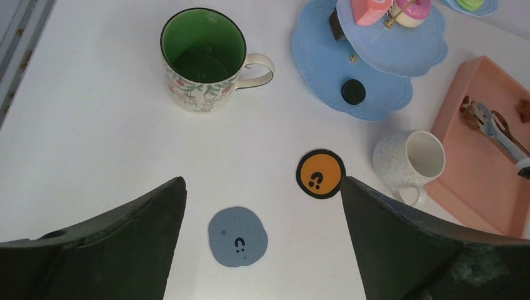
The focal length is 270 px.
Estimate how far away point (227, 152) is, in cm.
41.1
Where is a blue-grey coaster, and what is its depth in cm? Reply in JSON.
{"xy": [236, 230], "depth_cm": 39.0}
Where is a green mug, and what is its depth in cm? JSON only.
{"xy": [203, 46], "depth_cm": 39.4}
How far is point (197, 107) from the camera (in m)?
0.382
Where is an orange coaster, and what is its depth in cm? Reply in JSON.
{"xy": [320, 170], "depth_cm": 44.8}
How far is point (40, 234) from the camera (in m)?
0.326
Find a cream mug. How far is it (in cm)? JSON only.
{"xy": [402, 172], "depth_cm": 41.0}
